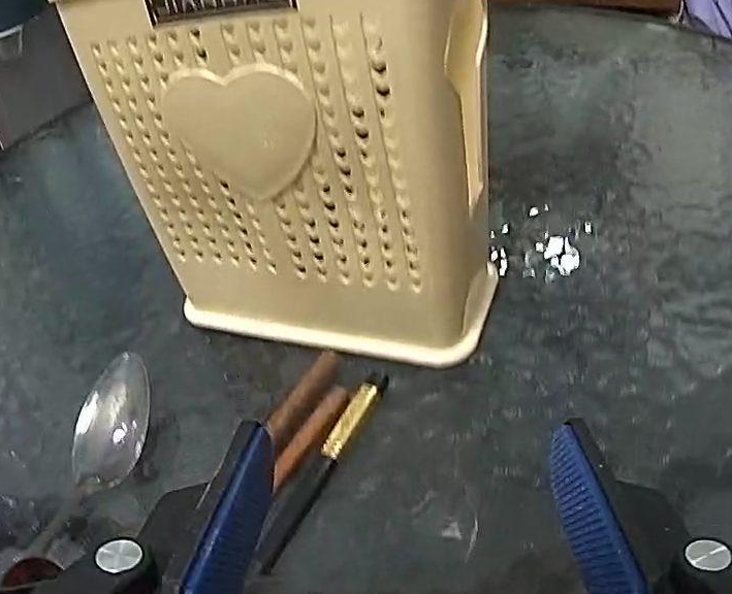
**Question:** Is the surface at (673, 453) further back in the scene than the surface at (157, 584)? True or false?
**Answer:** true

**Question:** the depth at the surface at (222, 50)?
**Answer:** approximately 0.176 meters

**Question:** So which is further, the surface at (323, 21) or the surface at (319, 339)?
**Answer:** the surface at (319, 339)

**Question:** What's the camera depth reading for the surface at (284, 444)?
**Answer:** approximately 0.217 meters

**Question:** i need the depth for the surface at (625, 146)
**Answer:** approximately 0.341 meters

